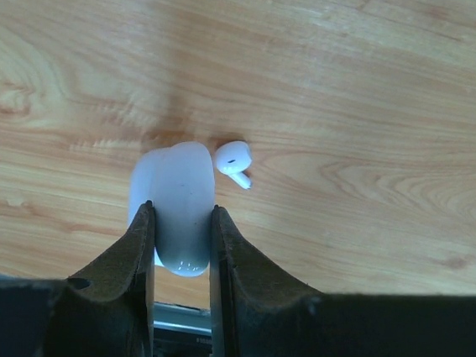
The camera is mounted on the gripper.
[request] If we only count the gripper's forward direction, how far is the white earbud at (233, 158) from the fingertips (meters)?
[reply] ~0.032 m
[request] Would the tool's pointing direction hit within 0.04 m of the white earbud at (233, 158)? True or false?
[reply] true
